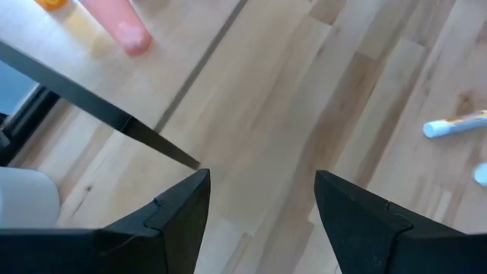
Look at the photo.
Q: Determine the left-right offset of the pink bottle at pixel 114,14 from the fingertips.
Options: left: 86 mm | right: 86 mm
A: left: 86 mm
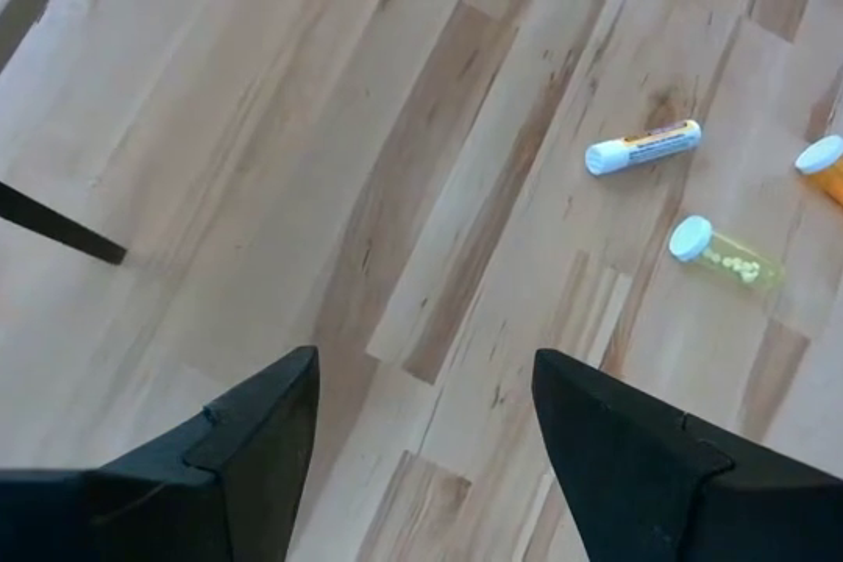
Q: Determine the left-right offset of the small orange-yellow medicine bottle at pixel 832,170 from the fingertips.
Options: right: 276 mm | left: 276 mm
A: right: 276 mm
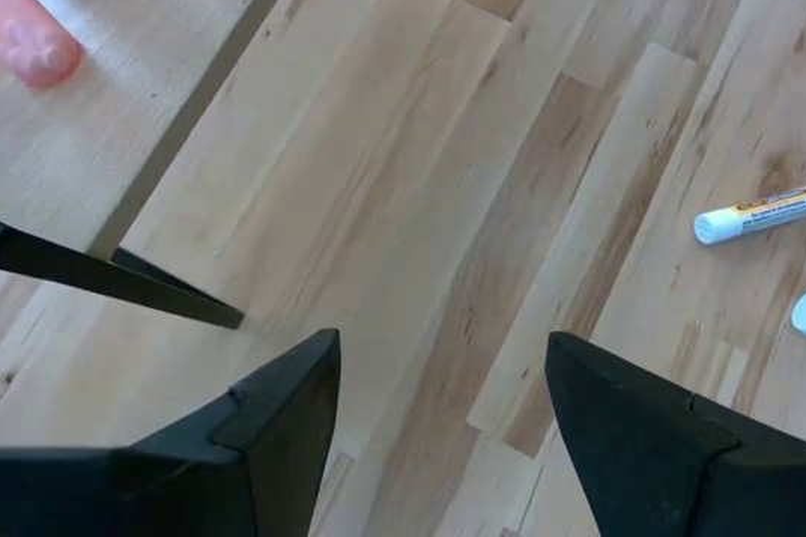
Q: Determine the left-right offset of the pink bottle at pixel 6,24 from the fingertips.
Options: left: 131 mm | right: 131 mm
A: left: 131 mm
